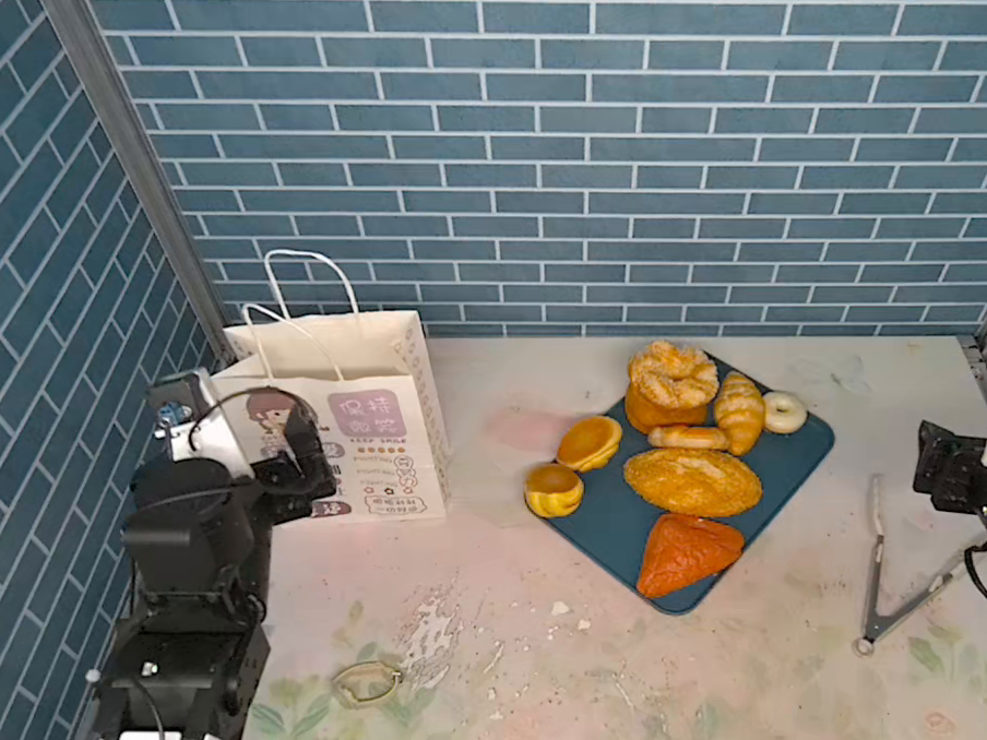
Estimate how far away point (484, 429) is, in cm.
115.8
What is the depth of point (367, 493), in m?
0.994
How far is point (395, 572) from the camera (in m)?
0.994
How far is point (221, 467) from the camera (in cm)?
52.0
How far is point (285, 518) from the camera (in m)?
0.648
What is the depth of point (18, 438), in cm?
81.0
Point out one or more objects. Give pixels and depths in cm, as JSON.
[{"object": "large oval seeded bread", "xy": [660, 480], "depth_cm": 101.9}, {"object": "large round twisted bread", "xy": [661, 371], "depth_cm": 112.0}]
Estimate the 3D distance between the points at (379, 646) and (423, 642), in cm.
5.0
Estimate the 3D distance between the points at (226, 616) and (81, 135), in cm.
71.6
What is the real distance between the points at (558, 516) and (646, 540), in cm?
11.5
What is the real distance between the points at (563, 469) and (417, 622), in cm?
26.6
